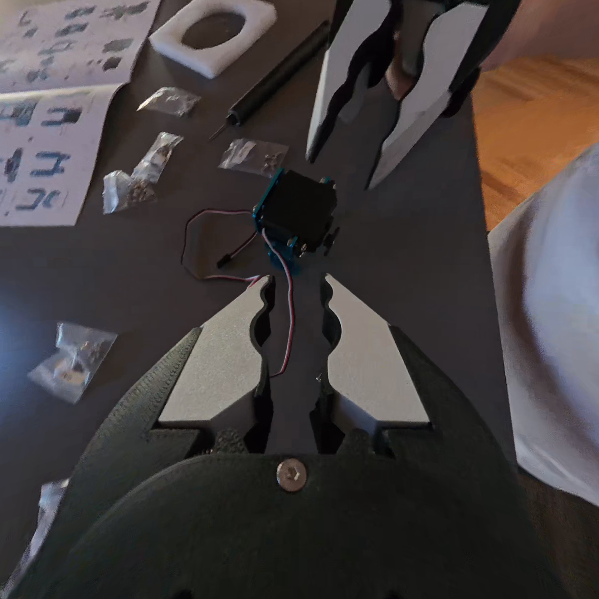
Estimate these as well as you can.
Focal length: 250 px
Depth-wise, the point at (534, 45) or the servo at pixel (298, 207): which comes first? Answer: Comparing the point at (534, 45) and the servo at pixel (298, 207), the smaller distance from the camera belongs to the servo at pixel (298, 207).
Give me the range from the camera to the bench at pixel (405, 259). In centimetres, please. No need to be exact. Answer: The depth of the bench at pixel (405, 259) is 20 cm.
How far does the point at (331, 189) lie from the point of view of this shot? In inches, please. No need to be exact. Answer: The depth of the point at (331, 189) is 7 in.
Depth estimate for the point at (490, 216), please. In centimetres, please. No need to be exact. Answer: Seen from the camera, the point at (490, 216) lies at a depth of 127 cm.
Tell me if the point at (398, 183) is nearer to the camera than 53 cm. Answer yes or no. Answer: yes
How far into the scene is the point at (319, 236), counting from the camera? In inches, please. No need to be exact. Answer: The point at (319, 236) lies at roughly 6 in from the camera.
